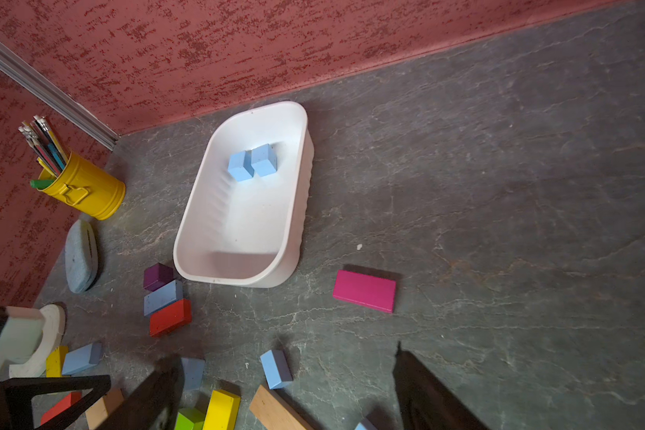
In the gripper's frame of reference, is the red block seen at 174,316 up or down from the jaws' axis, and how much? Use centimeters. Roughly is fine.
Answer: down 18 cm
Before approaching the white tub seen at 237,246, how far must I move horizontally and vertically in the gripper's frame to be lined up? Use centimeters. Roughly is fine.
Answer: left 7 cm, then down 11 cm
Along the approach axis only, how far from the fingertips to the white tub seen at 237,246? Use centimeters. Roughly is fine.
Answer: around 26 cm
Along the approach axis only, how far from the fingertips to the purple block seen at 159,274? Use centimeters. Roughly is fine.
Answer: around 25 cm
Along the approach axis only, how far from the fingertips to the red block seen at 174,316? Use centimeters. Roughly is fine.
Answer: around 20 cm
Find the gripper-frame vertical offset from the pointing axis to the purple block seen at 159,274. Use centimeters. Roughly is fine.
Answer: down 15 cm
